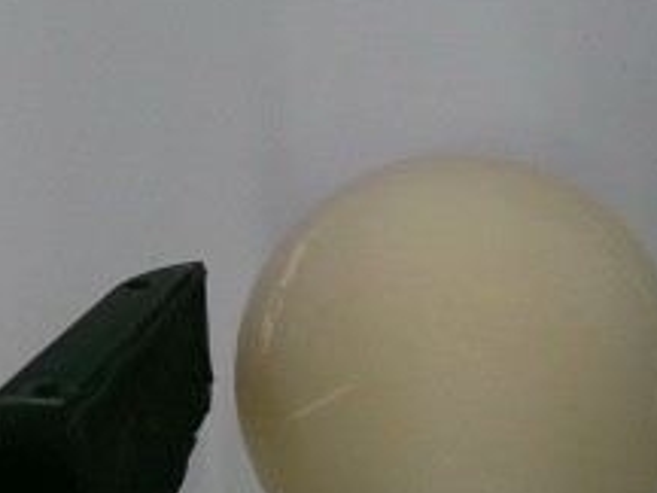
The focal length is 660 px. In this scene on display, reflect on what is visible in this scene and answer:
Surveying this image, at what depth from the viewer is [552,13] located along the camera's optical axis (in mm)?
130

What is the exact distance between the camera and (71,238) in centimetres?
13.8

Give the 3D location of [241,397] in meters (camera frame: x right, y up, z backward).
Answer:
(-0.012, -0.021, -0.092)

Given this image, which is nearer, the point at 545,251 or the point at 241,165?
the point at 545,251

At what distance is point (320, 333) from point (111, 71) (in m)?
0.085

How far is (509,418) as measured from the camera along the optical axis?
8.1 cm

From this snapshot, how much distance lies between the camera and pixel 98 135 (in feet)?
0.465

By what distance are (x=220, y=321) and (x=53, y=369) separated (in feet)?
0.204

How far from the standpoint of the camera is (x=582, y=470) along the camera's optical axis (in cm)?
7.9

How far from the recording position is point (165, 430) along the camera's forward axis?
7.9 centimetres

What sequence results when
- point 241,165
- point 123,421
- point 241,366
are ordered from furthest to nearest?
point 241,165 > point 241,366 > point 123,421

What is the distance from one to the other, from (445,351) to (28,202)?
9.8 centimetres

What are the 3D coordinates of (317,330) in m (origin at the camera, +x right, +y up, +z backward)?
(-0.001, -0.011, -0.091)

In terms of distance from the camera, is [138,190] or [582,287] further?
[138,190]

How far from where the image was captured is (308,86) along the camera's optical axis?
13.6 cm

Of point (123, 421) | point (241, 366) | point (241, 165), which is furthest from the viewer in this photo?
point (241, 165)

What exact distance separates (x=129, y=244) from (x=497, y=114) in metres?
0.078

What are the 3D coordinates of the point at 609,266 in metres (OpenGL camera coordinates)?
(0.037, -0.003, -0.085)

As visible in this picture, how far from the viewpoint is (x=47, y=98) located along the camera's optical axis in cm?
14.5

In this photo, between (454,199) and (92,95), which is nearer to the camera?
(454,199)

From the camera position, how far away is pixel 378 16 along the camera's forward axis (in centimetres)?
13.6

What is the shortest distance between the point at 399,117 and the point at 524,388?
67mm
